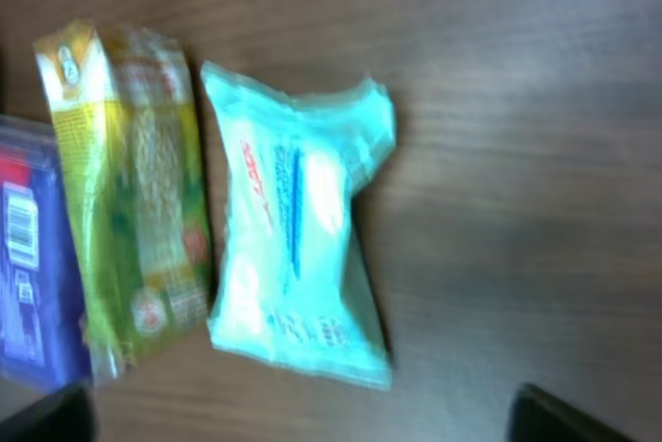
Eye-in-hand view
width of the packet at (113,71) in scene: 6.0 cm
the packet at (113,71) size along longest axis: 13.4 cm
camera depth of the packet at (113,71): 17.8 cm
